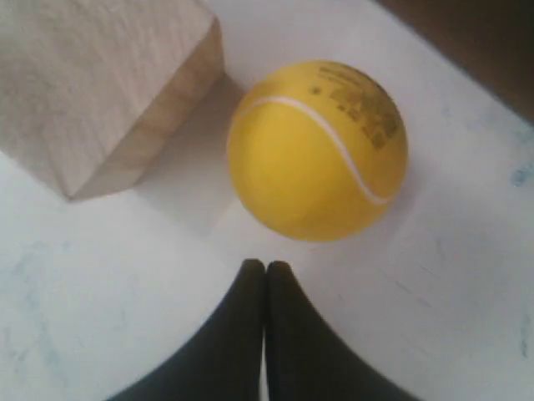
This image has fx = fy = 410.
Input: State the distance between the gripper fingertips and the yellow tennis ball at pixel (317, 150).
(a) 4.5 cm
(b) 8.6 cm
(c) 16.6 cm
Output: a
